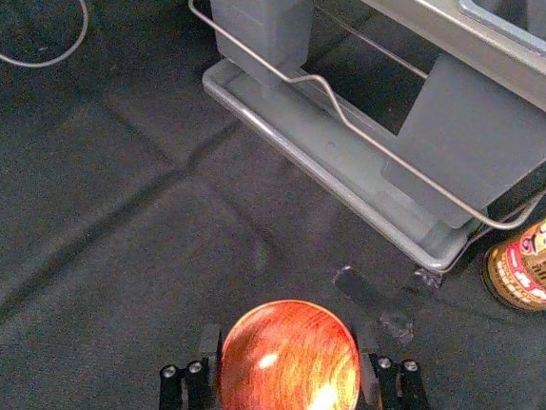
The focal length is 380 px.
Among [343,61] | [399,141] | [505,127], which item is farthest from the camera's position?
[343,61]

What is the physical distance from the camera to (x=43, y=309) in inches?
9.66

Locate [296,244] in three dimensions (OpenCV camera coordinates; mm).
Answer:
(16, 28, 267)

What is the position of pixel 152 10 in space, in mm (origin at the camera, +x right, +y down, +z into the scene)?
(-115, -186, 350)

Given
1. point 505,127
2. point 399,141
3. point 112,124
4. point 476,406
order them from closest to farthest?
point 505,127, point 399,141, point 476,406, point 112,124

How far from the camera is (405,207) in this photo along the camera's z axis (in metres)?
0.26

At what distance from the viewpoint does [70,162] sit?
0.29 metres

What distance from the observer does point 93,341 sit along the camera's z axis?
0.24 meters

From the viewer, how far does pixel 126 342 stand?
0.24 metres

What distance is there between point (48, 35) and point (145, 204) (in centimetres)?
20.1

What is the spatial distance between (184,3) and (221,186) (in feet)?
0.66

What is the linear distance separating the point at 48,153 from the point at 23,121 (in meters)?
0.04

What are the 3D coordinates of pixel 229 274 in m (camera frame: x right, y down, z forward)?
(-0.030, 0.048, 0.258)

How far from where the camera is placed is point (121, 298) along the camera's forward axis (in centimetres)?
25.0

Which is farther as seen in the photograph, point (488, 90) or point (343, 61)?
point (343, 61)

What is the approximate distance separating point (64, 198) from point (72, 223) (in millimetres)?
23

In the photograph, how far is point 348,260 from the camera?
26.3 cm

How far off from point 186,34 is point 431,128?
249 mm

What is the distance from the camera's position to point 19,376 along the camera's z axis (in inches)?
9.06

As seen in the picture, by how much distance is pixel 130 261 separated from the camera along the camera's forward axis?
0.26 m

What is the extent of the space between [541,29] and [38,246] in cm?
31.8

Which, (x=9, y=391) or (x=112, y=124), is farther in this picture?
(x=112, y=124)

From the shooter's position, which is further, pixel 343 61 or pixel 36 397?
pixel 343 61
